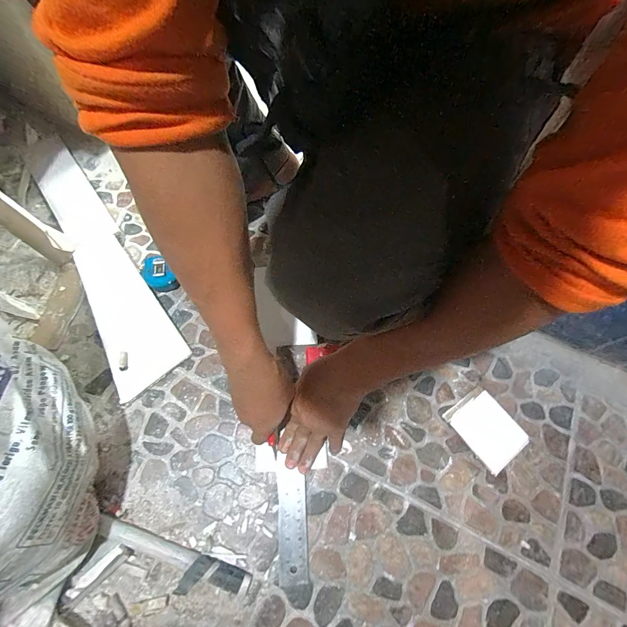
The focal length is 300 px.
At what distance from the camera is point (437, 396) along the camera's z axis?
0.484 m

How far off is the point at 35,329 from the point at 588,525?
34.42 inches

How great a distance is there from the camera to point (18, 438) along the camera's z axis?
30.4cm

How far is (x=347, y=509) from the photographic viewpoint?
41.7cm

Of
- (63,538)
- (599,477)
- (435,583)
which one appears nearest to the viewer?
(63,538)

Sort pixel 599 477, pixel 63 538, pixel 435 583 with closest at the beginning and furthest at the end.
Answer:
pixel 63 538 → pixel 435 583 → pixel 599 477

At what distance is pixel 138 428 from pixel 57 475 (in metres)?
0.127

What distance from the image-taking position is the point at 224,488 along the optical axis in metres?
0.420

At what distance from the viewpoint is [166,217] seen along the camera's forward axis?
22.9 cm

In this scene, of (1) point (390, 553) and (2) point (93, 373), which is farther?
(2) point (93, 373)

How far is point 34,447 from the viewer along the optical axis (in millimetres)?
308

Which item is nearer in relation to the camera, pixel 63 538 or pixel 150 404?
pixel 63 538

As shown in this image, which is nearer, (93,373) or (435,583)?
(435,583)

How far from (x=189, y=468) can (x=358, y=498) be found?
24.0 centimetres

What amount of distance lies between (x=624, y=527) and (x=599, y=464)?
78 mm

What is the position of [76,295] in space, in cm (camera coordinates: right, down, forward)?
(-40.2, -3.0, 51.6)

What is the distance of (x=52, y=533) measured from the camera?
30.7cm

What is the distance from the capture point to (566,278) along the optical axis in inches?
7.01

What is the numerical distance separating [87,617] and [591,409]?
74.7 cm

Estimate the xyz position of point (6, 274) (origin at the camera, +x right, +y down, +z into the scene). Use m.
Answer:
(-0.529, -0.067, 0.525)

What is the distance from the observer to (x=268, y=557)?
0.390 m

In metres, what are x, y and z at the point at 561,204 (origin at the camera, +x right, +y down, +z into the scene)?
(0.135, -0.059, 0.165)

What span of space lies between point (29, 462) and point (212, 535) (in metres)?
0.226
